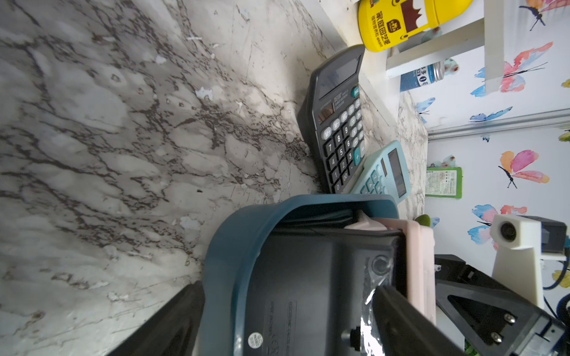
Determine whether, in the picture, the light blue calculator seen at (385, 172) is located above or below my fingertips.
The light blue calculator seen at (385, 172) appears above the fingertips in the picture.
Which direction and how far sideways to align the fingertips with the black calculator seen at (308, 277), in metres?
0.013 m right, roughly.
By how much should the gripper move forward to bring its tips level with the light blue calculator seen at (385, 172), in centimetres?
About 23.3 cm along the axis.
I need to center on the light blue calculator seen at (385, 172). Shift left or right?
My answer: right.
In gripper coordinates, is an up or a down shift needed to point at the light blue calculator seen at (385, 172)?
Shift down.
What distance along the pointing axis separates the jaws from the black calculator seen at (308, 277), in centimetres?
Close to 2.3 cm.
